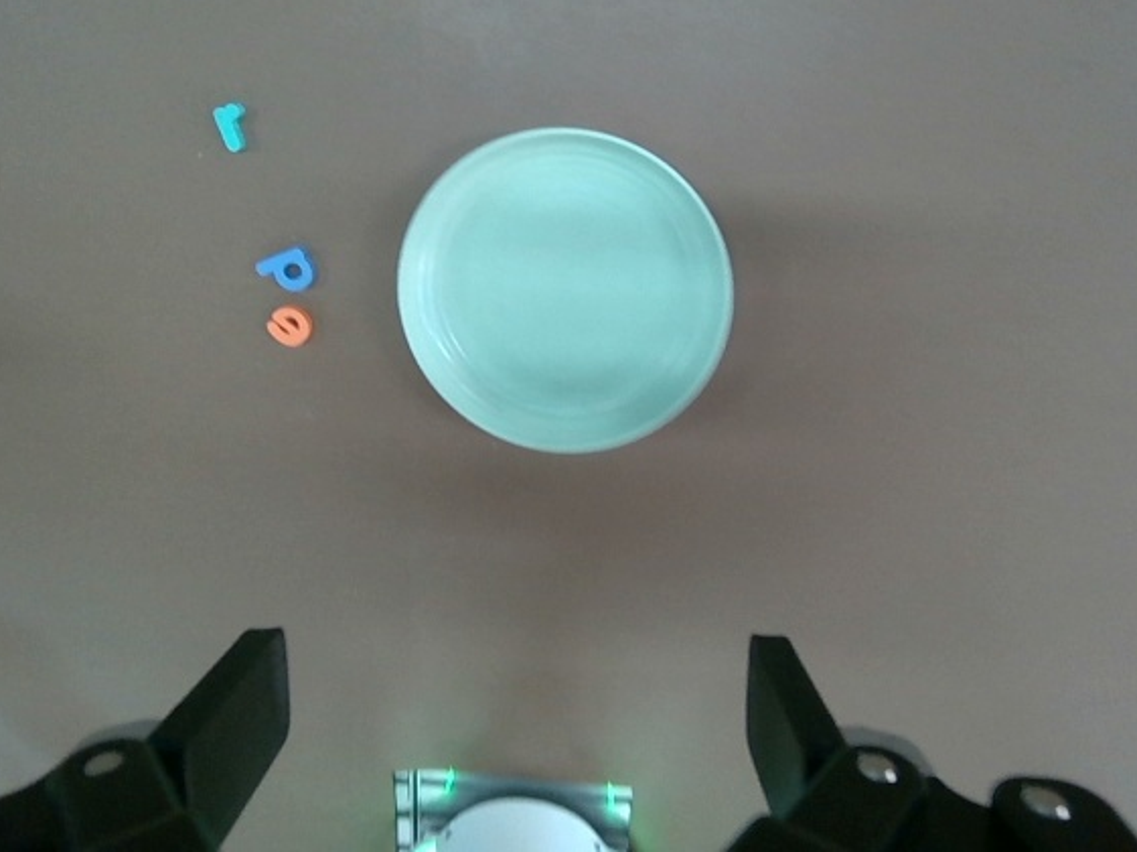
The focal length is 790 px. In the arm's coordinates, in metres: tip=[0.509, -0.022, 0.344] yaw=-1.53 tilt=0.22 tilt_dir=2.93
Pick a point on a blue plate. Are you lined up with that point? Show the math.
Blue plate: at (568, 278)
Spot straight below the gripper: (584, 284)
Offset right in the image ≈ -0.010 m
Offset up in the image ≈ 0.003 m
Image right, in the arm's axes = (cos(yaw), sin(yaw)) = (cos(-1.53), sin(-1.53)) = (0.041, -0.999)
Image up, in the arm's axes = (-sin(yaw), cos(yaw)) = (0.999, 0.041)
Move = offset right * image right + offset up * image up = -0.010 * (0.041, -0.999) + 0.003 * (0.999, 0.041) = (0.003, 0.010) m
Goal = tip + move = (0.509, -0.022) + (0.003, 0.010) = (0.512, -0.012) m
Length of the move = sqrt(0.003^2 + 0.010^2) = 0.010 m
Lined up (within 0.02 m)? 0.010 < 0.02, so yes
